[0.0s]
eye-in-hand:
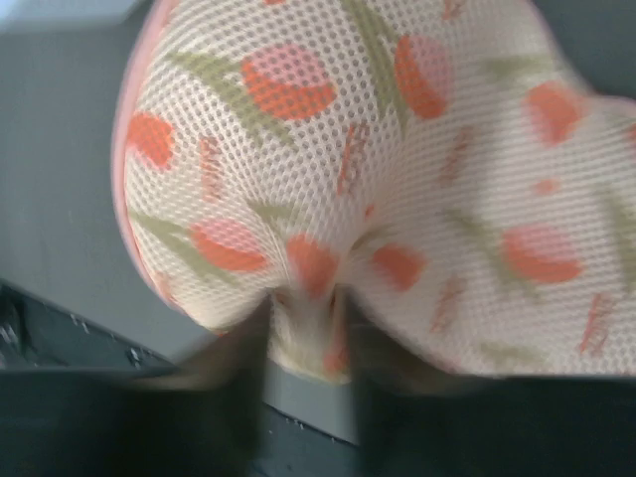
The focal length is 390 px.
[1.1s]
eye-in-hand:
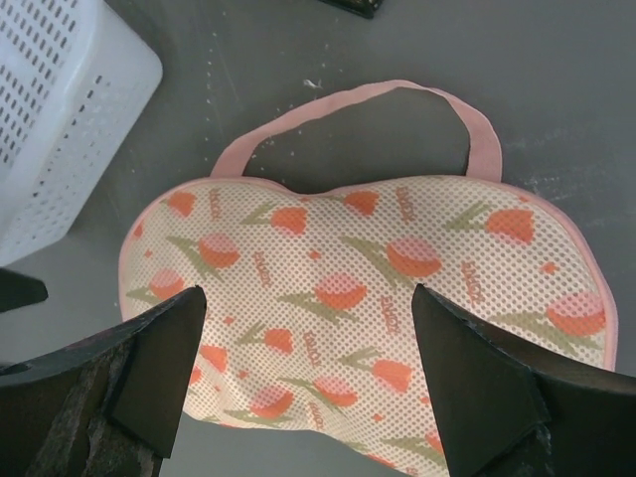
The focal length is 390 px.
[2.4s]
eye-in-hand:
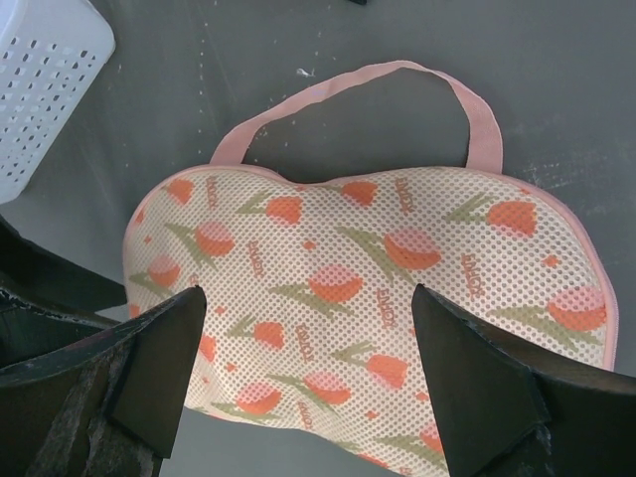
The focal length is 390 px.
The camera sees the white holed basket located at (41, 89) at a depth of 27.7 cm.
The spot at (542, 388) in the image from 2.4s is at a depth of 6.6 cm.
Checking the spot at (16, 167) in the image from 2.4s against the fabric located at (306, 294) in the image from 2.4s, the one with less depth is the fabric located at (306, 294) in the image from 2.4s.
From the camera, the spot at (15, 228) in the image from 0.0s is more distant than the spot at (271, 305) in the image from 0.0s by 27.0 cm.
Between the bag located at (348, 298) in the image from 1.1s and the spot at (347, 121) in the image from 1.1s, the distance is 12.1 cm.
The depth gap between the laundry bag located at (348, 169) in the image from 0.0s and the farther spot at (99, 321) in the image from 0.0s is 23.7 cm.
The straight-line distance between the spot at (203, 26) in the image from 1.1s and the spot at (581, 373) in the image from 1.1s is 31.7 cm.
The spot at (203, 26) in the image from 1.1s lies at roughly 29.0 cm from the camera.
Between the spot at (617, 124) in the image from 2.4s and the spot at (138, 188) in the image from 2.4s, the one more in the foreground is the spot at (617, 124) in the image from 2.4s.
